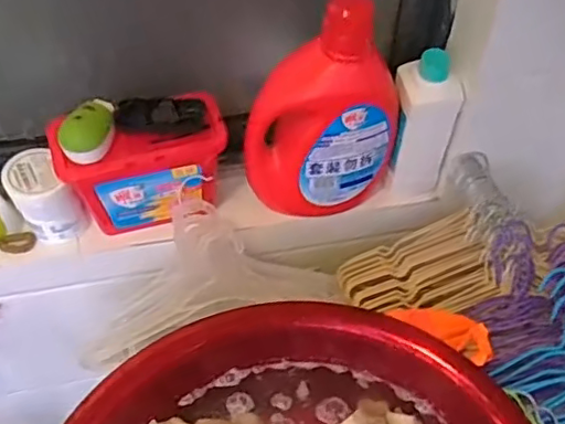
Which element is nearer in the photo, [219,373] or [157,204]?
[219,373]

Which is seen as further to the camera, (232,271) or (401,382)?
(232,271)

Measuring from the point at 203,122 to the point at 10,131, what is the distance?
0.30 m

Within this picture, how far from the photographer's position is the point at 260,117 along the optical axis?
0.84m

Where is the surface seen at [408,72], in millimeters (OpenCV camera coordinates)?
(171, -185, 861)

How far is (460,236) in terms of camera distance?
913mm

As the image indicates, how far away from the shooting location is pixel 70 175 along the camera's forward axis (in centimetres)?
83.1

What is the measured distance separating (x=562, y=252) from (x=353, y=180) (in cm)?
31.5

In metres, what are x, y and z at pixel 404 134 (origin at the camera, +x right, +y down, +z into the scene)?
(0.173, -0.107, 0.893)

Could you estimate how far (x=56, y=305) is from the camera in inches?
49.37

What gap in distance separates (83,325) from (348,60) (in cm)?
79.7

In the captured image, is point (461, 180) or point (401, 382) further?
point (461, 180)

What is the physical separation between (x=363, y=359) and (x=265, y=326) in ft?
0.43

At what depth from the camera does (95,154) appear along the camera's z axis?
828 mm

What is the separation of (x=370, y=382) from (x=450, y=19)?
0.50 metres

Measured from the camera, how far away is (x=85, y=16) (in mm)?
843

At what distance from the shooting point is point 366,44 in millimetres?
777

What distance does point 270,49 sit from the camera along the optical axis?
0.91 meters

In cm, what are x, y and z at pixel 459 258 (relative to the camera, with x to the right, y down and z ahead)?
(26.3, 7.0, 91.7)

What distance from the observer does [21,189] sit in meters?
0.84

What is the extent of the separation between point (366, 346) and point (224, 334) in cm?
18.0
